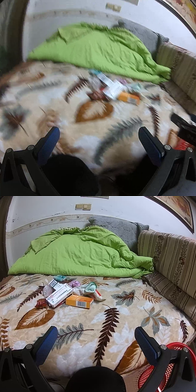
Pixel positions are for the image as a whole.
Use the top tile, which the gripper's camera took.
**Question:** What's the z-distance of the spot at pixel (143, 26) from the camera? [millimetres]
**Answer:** That's 738 millimetres.

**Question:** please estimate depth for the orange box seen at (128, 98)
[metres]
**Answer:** Approximately 0.399 metres.

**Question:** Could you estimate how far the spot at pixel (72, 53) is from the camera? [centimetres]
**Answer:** 60.3 centimetres.

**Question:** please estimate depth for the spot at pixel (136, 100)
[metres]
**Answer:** It's 0.393 metres away.

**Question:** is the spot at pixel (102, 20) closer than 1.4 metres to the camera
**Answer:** yes

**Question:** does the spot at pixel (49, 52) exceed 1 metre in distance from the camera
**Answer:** no

